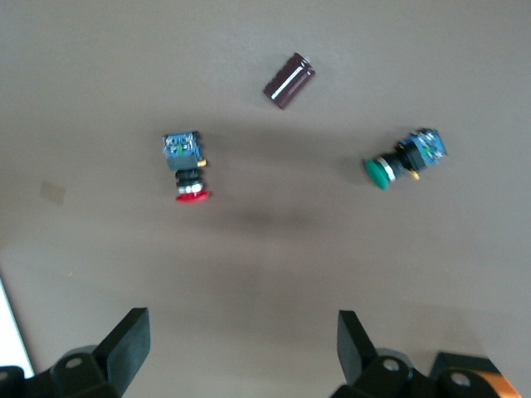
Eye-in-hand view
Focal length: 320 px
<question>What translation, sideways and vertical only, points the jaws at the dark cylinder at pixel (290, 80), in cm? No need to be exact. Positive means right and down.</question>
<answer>(+3, -16)</answer>
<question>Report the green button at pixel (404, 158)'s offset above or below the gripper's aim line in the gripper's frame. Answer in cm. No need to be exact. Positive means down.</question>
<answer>-8</answer>
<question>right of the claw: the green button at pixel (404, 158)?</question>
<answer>yes</answer>
